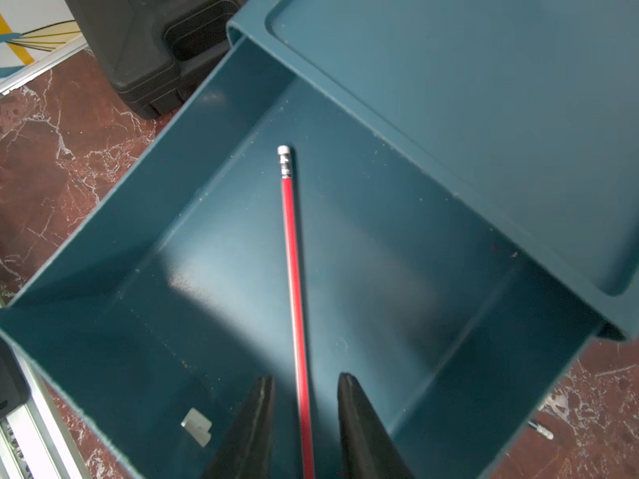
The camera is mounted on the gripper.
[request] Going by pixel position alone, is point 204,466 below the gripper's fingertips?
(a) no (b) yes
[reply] b
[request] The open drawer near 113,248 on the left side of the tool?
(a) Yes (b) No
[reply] a
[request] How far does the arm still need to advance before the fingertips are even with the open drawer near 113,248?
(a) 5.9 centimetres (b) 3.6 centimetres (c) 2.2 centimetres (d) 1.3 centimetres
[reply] a
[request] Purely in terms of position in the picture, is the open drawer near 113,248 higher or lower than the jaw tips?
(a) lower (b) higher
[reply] b
